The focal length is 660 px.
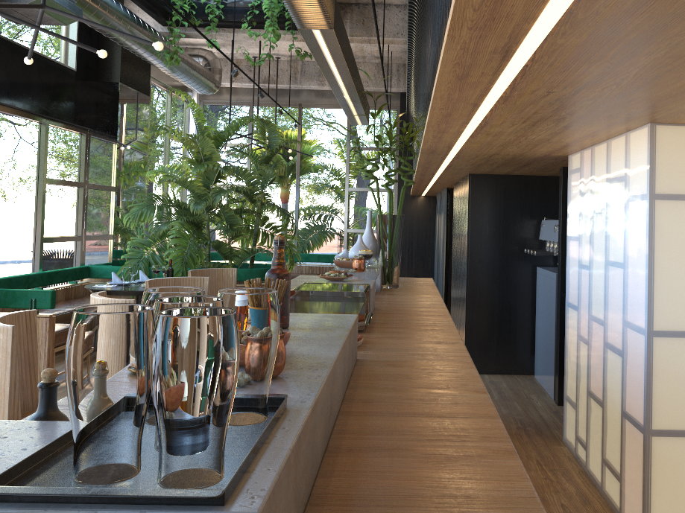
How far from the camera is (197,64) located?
9997mm

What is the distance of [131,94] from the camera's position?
9408 mm

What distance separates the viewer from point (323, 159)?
13083 millimetres

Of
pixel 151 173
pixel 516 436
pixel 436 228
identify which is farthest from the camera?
pixel 436 228

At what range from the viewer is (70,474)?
0.89 m

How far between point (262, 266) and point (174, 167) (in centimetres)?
208

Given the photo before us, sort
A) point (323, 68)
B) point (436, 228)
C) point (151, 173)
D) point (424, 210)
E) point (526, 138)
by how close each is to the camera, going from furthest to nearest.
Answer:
point (424, 210), point (436, 228), point (151, 173), point (526, 138), point (323, 68)

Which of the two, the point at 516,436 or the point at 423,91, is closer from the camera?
the point at 516,436

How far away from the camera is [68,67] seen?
27.1 ft

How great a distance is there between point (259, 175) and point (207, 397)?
893 centimetres

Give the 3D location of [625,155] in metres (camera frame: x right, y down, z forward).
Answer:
(1.49, -0.53, 3.33)

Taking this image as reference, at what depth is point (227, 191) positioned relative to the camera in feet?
29.4

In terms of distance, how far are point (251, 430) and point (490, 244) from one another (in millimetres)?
5793

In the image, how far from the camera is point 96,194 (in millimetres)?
9124

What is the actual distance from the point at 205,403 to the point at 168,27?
8591 millimetres

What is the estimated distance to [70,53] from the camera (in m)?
8.41

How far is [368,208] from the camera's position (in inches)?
514

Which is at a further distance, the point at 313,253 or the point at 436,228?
the point at 313,253

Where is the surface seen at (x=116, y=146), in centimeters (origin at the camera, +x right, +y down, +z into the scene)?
(-297, -147, 907)

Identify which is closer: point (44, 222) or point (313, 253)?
point (44, 222)

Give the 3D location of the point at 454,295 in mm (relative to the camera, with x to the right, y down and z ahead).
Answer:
(1386, 491, 8174)

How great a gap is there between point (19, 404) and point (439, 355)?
153 centimetres

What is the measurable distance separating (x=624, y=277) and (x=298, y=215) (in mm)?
10118
